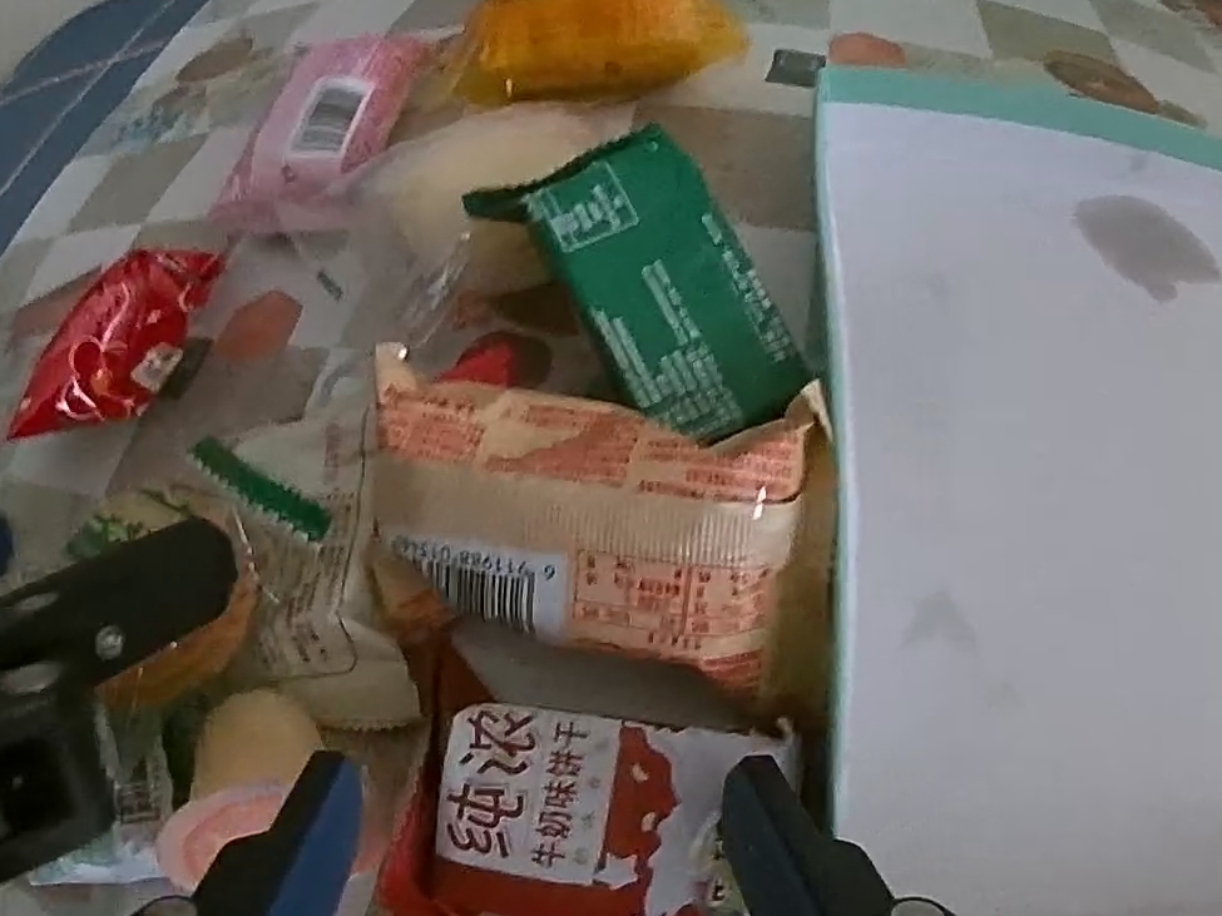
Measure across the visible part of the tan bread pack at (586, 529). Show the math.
Actual size ≈ 8.5 cm
Edges: (376, 511), (825, 551)
Apparent size = √((825 - 376)² + (551 - 511)²) = 451 px
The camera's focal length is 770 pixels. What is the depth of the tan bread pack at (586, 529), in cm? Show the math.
Depth = focal length × actual size / apparent size = 770 × 8.5 / 451 = 14.5 cm
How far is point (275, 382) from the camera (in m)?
0.22
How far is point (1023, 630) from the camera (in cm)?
14.3
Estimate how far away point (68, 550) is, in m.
0.16
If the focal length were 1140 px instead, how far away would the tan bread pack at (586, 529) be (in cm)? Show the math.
Depth = focal length × actual size / apparent size = 1140 × 8.5 / 451 = 21.5 cm
